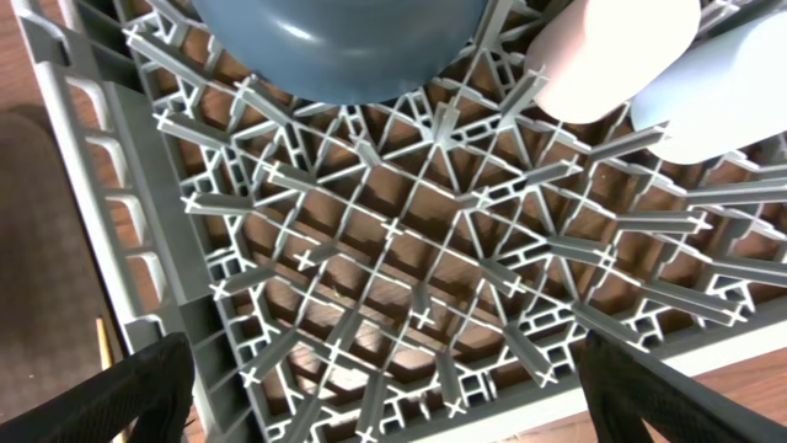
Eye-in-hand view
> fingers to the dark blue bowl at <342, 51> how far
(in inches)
7.3 inches.
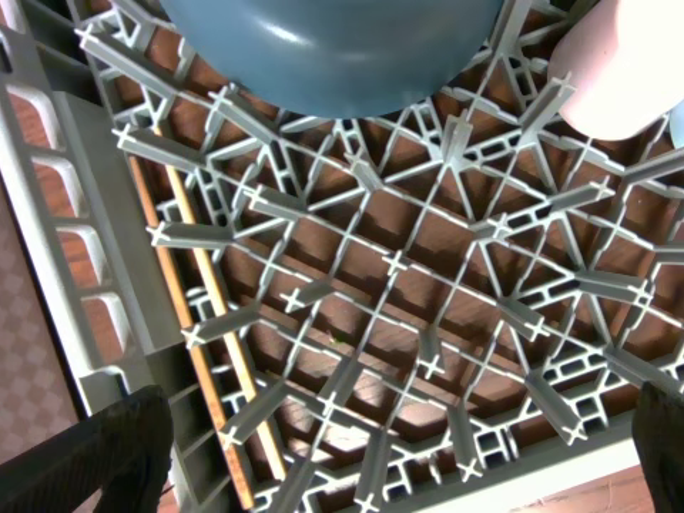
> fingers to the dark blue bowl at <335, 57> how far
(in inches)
7.3 inches.
